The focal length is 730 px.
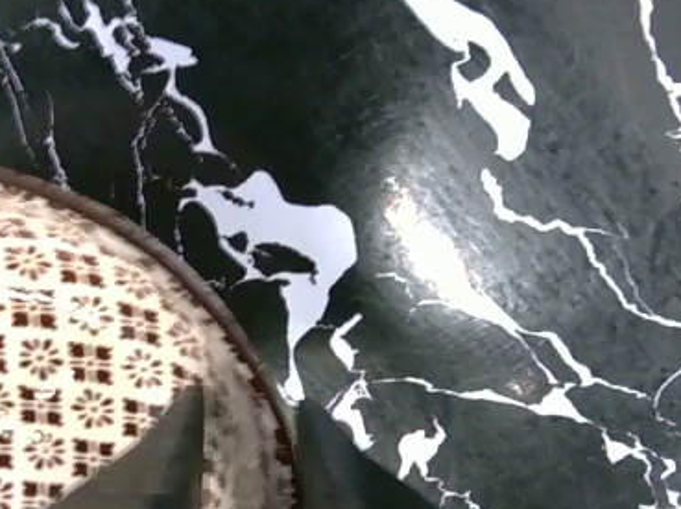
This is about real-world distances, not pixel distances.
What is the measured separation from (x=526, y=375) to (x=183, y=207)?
0.088 meters

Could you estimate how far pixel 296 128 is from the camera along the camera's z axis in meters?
0.154

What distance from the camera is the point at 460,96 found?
0.154m

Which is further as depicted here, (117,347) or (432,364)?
(432,364)

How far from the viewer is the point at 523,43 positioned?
152 millimetres

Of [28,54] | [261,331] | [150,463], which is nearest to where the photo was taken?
[150,463]

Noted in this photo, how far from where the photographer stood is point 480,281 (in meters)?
0.166

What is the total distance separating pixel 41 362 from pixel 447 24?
11.0 cm

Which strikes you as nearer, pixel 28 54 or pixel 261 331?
pixel 28 54

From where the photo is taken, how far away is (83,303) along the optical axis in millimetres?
143

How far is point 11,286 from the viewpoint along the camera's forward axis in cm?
13.9

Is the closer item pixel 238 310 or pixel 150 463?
pixel 150 463

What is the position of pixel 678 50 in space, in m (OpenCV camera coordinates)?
(0.066, -0.040, 0.154)

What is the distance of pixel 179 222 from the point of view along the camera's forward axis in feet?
0.517

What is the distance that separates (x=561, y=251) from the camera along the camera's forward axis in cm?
16.5

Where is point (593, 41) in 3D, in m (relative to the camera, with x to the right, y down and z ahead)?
(0.049, -0.042, 0.153)

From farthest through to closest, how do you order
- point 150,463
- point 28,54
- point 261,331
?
point 261,331, point 28,54, point 150,463

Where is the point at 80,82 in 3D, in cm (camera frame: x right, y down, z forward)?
(-5.4, -3.6, 14.8)

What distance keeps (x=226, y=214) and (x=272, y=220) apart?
0.033ft

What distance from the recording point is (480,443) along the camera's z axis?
17.7 cm

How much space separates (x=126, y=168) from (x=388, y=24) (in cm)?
6.1

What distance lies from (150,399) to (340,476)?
6.9 cm
